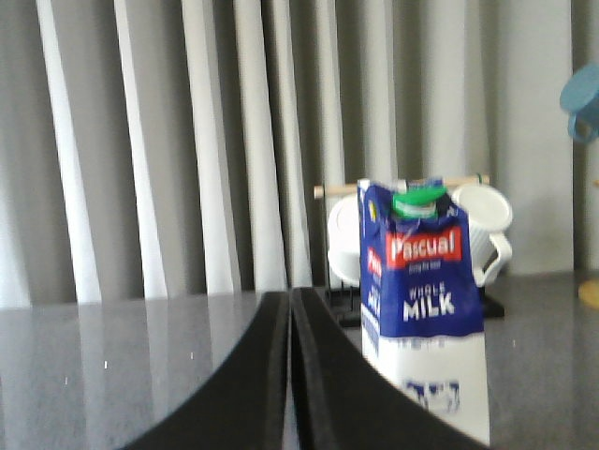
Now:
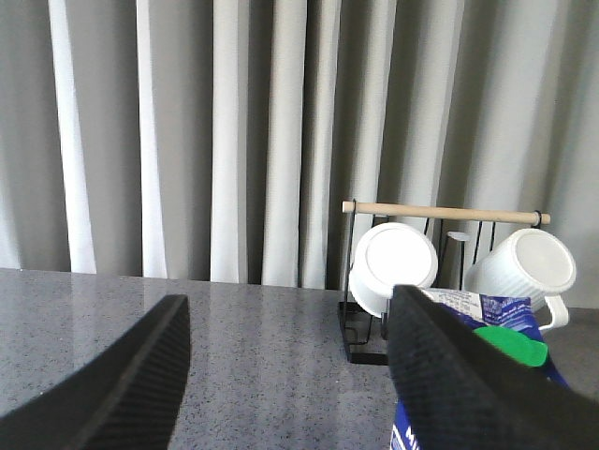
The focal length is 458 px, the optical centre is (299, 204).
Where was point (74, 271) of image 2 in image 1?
[80, 303]
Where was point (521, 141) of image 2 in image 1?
[459, 124]
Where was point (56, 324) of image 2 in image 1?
[71, 337]
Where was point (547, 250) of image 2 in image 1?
[487, 197]
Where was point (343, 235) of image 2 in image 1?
[321, 229]
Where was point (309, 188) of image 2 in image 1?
[286, 193]
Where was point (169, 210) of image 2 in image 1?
[164, 229]
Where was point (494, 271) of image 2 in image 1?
hidden
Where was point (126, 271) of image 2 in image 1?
[129, 297]
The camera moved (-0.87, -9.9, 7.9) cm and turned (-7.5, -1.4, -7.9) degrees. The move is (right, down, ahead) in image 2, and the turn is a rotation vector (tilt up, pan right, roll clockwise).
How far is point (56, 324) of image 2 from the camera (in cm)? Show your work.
Match in image 1: (71, 337)
Lens distortion: small
Corrected for the turn = (71, 337) rotated by (7.5, 1.4, 7.9) degrees = (79, 243)
Shift in y = 243 - 324 = -81 px
Pixels from centre = 243 - 204 = 39 px
Depth = (focal length · move down - pixels from centre · move ahead) / shift = (458 · (-9.9) - 39 · 7.9) / (-81) = (-4534.2 - 308.1) / (-81) = -4842.3 / (-81) = 59.8 cm
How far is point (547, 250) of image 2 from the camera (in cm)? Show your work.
Match in image 1: (487, 197)
Lens distortion: small
Corrected for the turn = (487, 197) rotated by (7.5, 1.4, 7.9) degrees = (505, 164)
Shift in y = 164 - 250 = -86 px
Pixels from centre = 164 - 204 = -40 px
Depth = (focal length · move down - pixels from centre · move ahead) / shift = (458 · (-9.9) - (-40) · 7.9) / (-86) = (-4534.2 - (-316)) / (-86) = -4218.2 / (-86) = 49.0 cm
